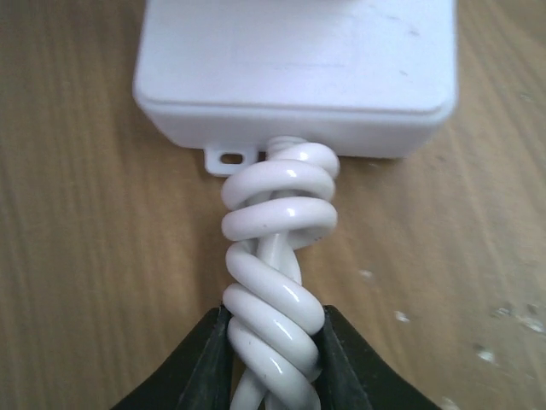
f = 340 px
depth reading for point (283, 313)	7 cm.
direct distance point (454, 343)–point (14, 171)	15 cm.
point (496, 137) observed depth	10 cm.
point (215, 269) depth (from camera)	10 cm.
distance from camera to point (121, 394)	10 cm.
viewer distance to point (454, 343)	9 cm.
